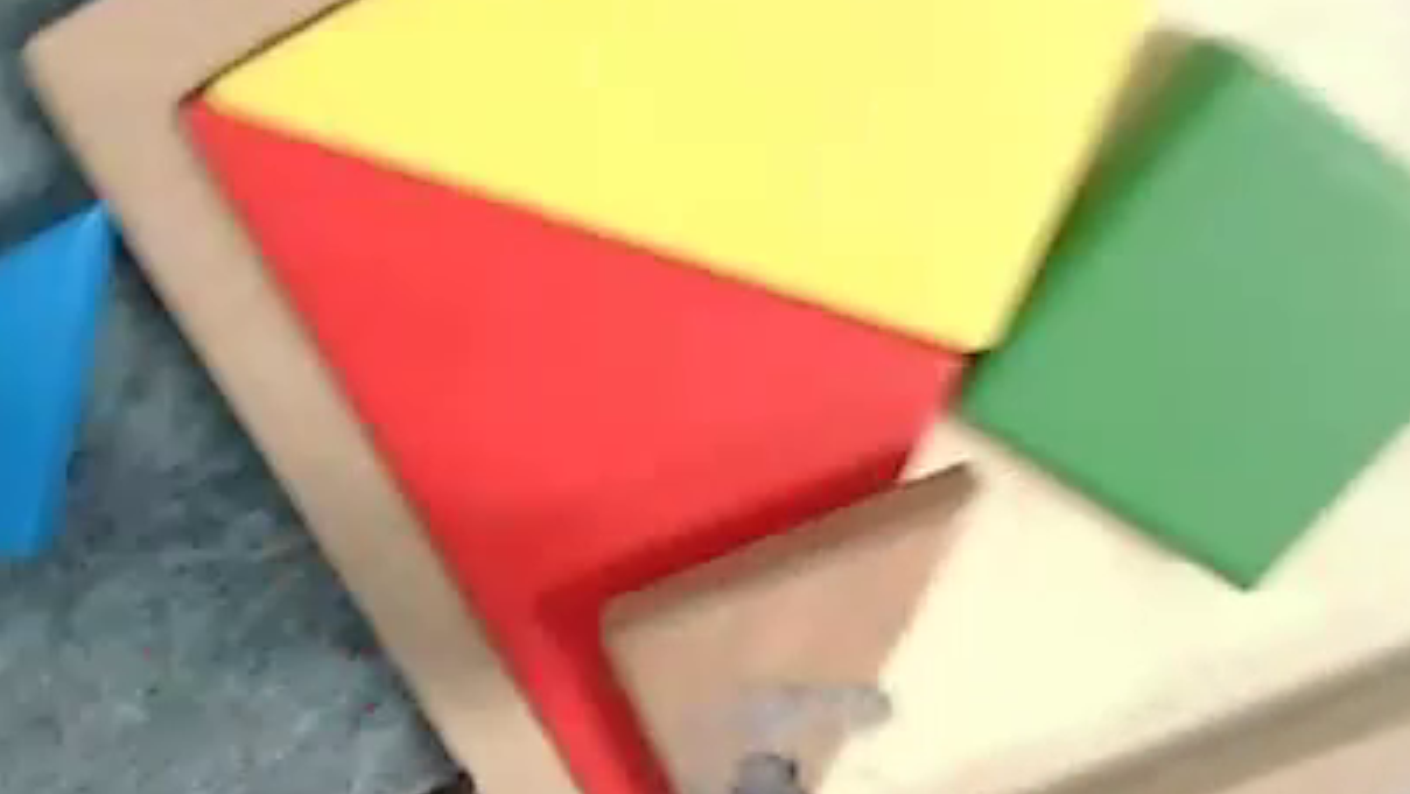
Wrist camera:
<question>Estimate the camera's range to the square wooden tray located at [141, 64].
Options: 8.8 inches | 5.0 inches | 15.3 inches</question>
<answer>5.0 inches</answer>
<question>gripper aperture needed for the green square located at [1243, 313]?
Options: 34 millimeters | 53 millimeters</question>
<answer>34 millimeters</answer>
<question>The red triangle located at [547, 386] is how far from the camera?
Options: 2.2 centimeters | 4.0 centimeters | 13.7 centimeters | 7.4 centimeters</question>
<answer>13.7 centimeters</answer>
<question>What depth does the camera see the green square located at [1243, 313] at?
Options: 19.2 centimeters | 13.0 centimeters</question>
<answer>13.0 centimeters</answer>
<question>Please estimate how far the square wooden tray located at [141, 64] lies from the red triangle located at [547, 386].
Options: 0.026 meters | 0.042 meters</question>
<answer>0.042 meters</answer>
